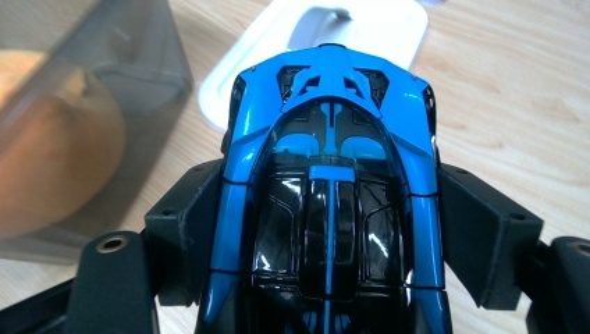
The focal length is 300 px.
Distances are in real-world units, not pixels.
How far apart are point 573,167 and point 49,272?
41.9cm

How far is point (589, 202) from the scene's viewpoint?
23.1 centimetres

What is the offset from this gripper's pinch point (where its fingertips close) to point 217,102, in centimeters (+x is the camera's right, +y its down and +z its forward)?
(-8.3, -6.9, 18.1)

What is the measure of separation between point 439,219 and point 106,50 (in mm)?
206

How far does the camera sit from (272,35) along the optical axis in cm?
33.6

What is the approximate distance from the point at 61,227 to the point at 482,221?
23.4cm

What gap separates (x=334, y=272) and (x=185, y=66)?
0.27m

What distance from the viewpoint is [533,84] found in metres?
0.29

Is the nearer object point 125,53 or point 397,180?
point 397,180

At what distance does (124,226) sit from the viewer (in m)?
0.24

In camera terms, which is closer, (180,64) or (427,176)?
(427,176)

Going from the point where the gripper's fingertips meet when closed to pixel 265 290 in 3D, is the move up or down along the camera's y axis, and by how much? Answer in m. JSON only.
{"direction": "down", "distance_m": 0.023}

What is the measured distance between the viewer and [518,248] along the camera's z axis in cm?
6.3

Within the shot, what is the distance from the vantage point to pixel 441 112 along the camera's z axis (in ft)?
0.91

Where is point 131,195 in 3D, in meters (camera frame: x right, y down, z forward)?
(-0.135, 0.024, 0.250)

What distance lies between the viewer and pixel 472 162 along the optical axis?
0.25 meters

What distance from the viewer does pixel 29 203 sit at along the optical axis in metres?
0.17

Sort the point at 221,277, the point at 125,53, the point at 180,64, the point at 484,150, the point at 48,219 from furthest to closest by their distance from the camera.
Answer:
the point at 180,64 → the point at 484,150 → the point at 125,53 → the point at 48,219 → the point at 221,277

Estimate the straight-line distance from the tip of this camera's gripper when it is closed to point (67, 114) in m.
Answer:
0.15

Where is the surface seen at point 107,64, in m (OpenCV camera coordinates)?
(-0.121, -0.066, 0.195)

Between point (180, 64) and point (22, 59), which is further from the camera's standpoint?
point (180, 64)

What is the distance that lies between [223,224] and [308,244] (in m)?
0.02

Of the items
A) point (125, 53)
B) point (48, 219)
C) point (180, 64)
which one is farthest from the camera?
point (180, 64)

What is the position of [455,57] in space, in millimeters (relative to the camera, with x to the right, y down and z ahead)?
(165, -112, 309)

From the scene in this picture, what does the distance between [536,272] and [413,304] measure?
2.6 cm

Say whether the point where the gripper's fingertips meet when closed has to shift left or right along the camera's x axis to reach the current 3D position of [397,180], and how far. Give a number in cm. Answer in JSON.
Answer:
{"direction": "right", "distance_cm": 1.9}

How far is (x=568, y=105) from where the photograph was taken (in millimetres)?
275
